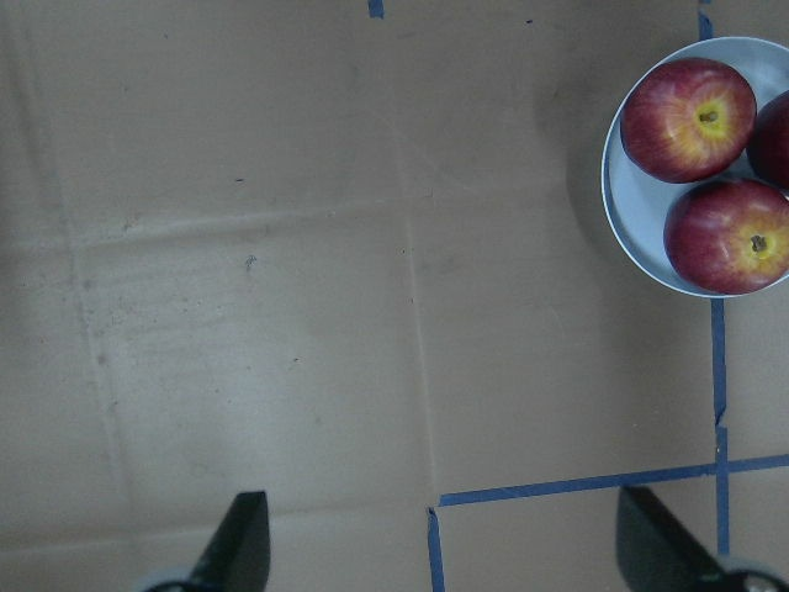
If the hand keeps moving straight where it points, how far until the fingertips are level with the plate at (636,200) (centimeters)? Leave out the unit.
27.2

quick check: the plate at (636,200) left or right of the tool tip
right

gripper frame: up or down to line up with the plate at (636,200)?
up

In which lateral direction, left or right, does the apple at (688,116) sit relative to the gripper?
right

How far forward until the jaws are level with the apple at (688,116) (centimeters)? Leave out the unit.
20.8

